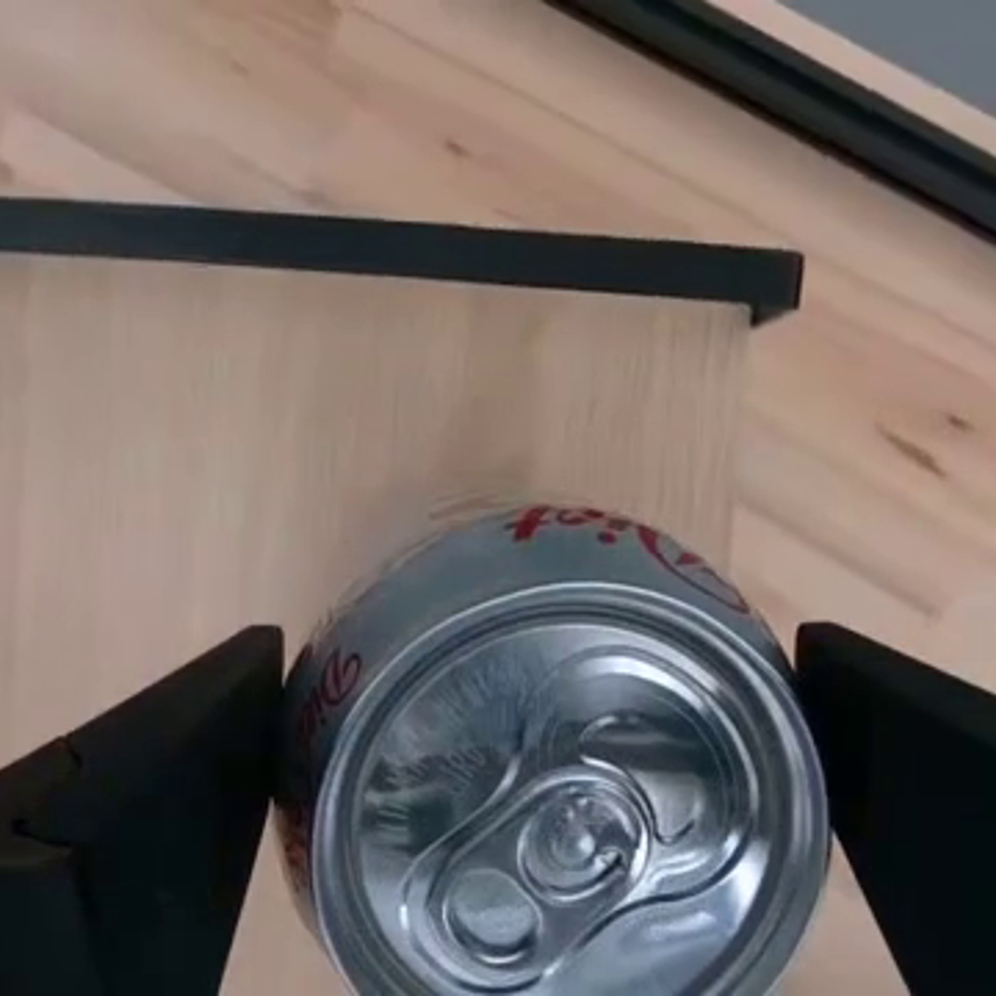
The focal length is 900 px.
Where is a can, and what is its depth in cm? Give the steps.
Pixel: (557, 820)
Opposite edges: (280, 748), (812, 748)
Apparent size = 812 - 280 = 532 px
Physical size ≈ 5.5 cm
Distance from the camera = focal length × physical size / apparent size = 900 × 5.5 / 532 = 9.3 cm
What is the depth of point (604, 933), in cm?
9.1
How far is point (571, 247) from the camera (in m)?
0.177
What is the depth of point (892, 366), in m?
0.344
